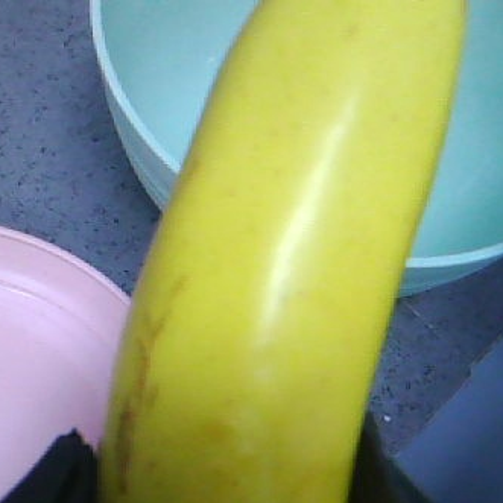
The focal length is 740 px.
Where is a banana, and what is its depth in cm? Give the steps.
Pixel: (268, 287)
Edges: (125, 331), (370, 384)
Size in the image = √((370 − 125)² + (384 − 331)²) = 251 px
Real size ≈ 3.6 cm
Distance = focal length × real size ÷ size in the image = 740 × 3.6 ÷ 251 = 10.6 cm
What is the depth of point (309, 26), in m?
0.105
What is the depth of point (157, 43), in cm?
31.8
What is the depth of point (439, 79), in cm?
11.1
